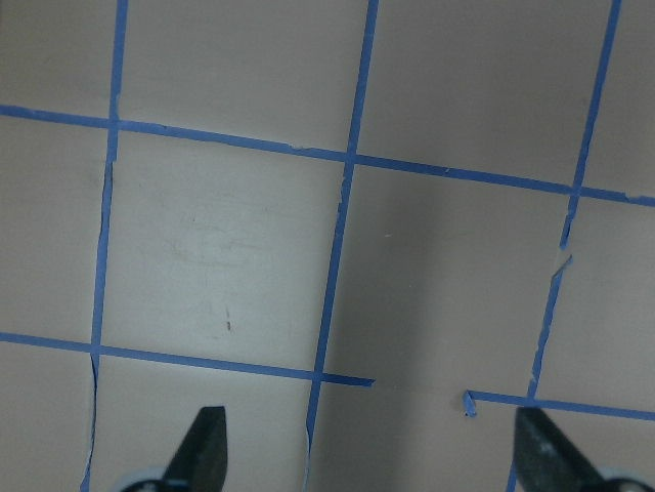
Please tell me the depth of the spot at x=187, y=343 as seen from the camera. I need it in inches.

20.1 in or so.

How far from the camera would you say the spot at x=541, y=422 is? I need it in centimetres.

12.7 cm or so.

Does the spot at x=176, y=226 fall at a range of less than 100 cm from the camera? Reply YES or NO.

YES

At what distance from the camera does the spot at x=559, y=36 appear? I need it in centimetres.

45.9 cm from the camera.

